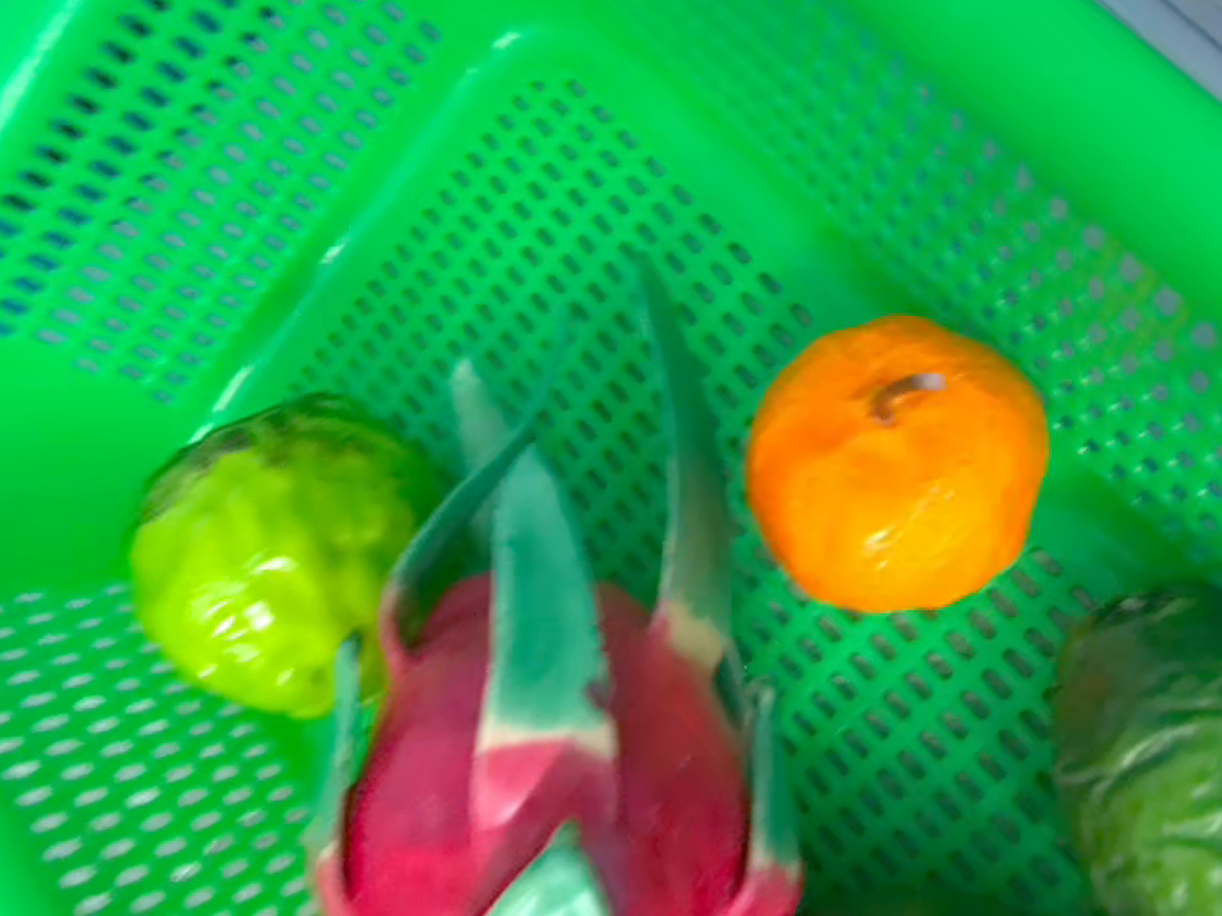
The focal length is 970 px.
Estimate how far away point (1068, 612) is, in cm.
22.2
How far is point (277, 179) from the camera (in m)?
0.276
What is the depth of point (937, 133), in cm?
16.9
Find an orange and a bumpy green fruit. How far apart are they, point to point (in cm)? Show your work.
Orange: pixel (899, 433), depth ~ 19.0 cm
Bumpy green fruit: pixel (284, 511), depth ~ 21.7 cm
Difference in the image plane ~ 13.1 cm
Depth difference = 21.7 - 19.0 = 2.7 cm
Distance = sqrt(difference in the image plane**2 + depth difference**2) = sqrt(13.1**2 + 2.7**2) = 13.4 cm
